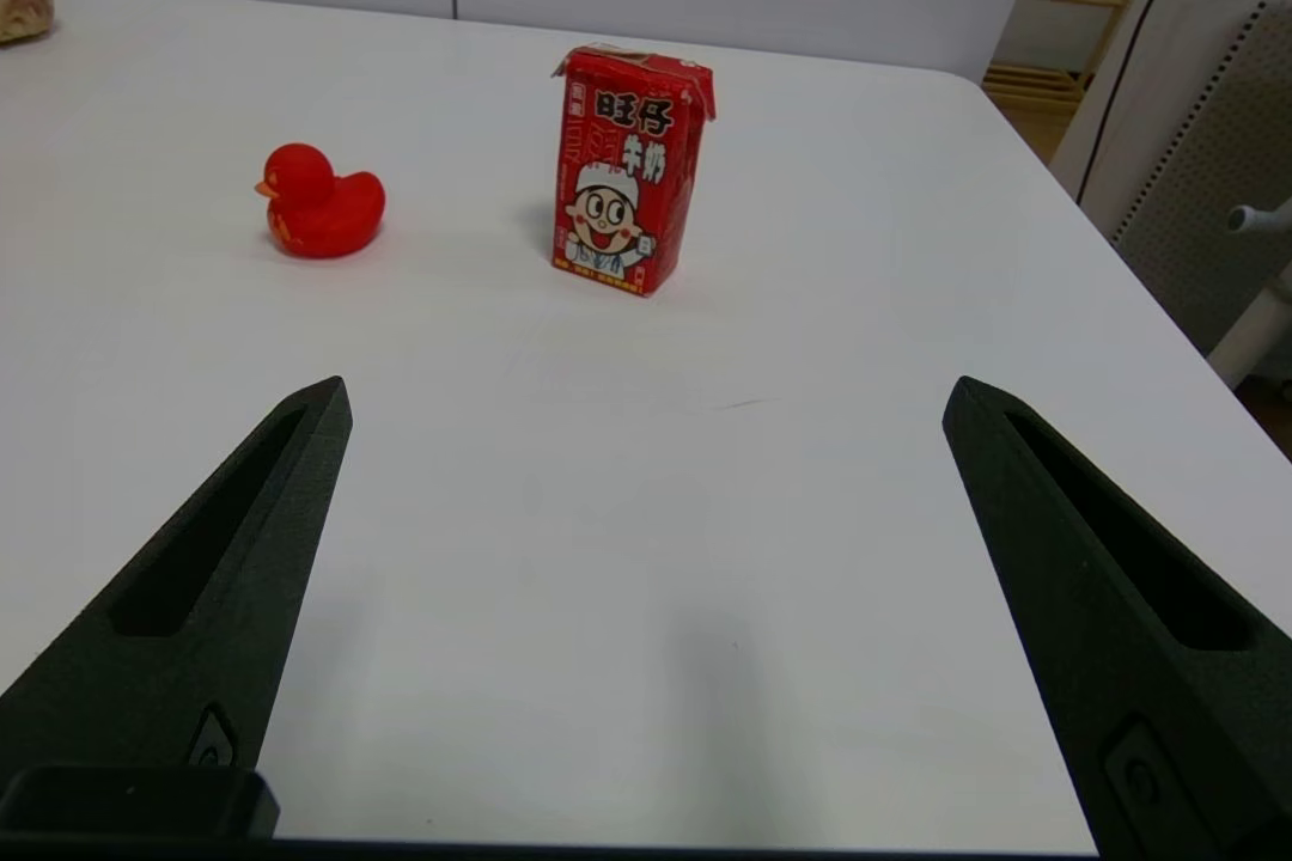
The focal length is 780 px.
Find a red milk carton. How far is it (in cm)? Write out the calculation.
Pixel: (632, 169)
Edges: (610, 283), (640, 53)
Size in pixels = sqrt((640 - 610)^2 + (283 - 53)^2) = 232 px
Actual size ≈ 9.1 cm
Distance = focal length * actual size / size in pixels = 780 * 9.1 / 232 = 30.6 cm
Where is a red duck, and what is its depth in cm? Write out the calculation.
Pixel: (320, 203)
Edges: (294, 256), (334, 171)
Size in pixels = sqrt((334 - 294)^2 + (256 - 171)^2) = 94 px
Actual size ≈ 4.0 cm
Distance = focal length * actual size / size in pixels = 780 * 4.0 / 94 = 33.2 cm
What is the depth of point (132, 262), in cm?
32.7
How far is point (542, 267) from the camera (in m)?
0.351
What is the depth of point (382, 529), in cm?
23.3
